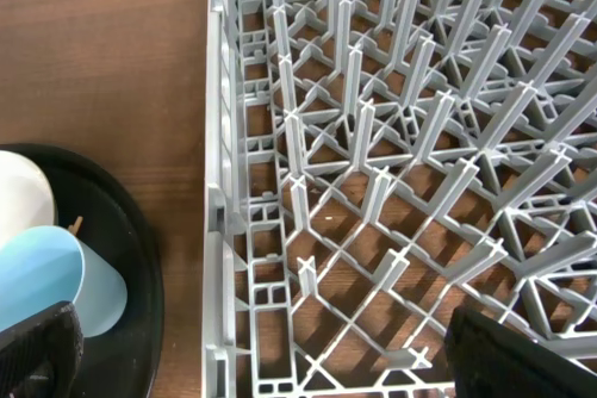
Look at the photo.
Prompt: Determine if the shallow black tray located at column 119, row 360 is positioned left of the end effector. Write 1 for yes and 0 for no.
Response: 1

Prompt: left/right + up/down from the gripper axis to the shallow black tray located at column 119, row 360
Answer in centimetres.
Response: Move the gripper 11.3 cm to the left and 18.4 cm down.

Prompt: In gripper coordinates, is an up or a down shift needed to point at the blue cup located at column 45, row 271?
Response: For pointing at the blue cup located at column 45, row 271, the required vertical shift in the gripper frame is down.

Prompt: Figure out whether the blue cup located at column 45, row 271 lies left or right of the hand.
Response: Left, I think.

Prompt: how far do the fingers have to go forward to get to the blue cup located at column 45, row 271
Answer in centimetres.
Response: 16.6 cm from the fingertips.

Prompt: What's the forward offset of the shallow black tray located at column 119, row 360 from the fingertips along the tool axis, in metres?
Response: I'd say 0.147 m.

